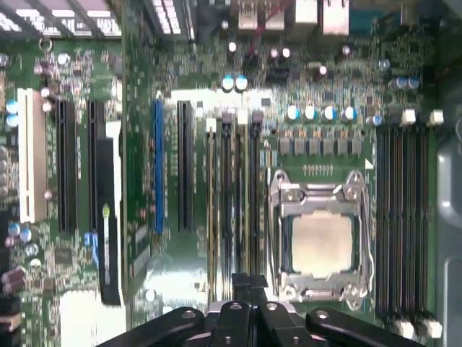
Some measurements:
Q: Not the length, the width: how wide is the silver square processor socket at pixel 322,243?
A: About 4.4 centimeters.
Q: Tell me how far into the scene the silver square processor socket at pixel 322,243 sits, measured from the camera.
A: About 20.2 centimeters.
